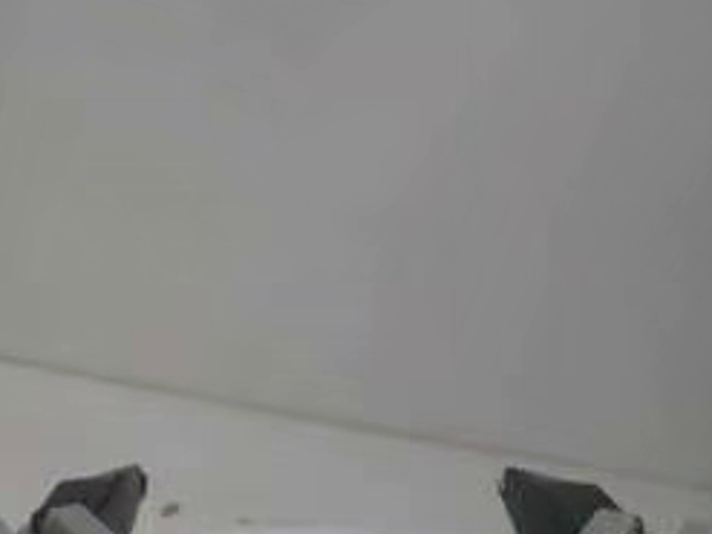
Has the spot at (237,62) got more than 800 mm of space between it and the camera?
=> No.
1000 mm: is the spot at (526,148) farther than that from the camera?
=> No.
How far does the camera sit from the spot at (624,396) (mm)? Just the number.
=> 597
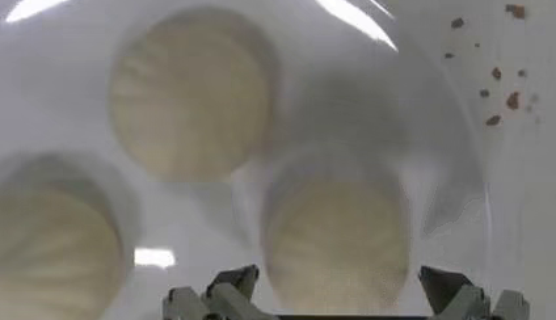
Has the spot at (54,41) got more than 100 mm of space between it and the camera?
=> Yes.
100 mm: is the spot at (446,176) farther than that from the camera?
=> Yes.
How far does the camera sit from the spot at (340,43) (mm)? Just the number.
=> 234
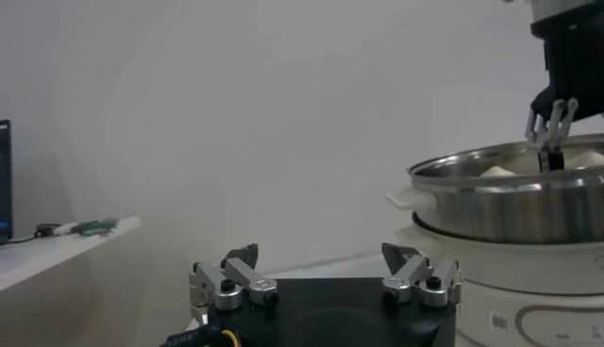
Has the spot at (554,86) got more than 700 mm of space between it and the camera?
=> No.
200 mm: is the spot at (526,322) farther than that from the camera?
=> Yes.
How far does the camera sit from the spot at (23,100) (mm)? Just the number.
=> 713
